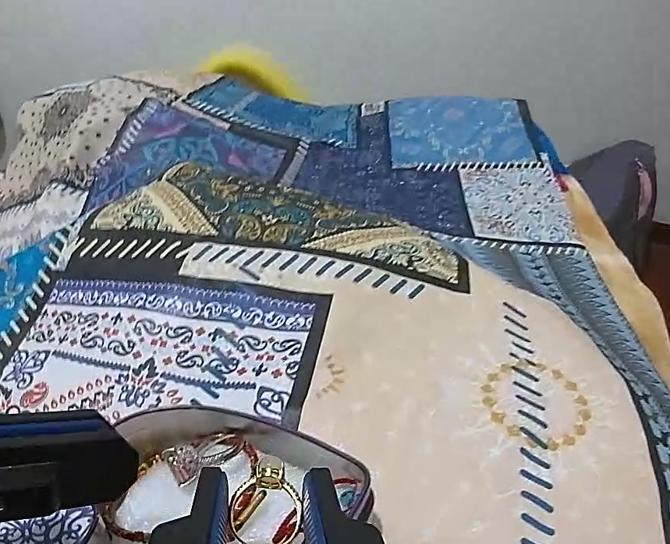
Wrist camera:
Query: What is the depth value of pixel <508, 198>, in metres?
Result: 0.528 m
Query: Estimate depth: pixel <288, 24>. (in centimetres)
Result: 121.8 cm
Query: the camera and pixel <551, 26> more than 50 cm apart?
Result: yes
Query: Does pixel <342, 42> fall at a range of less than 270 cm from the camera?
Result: yes
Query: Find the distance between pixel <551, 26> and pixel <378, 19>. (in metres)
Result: 0.484 m
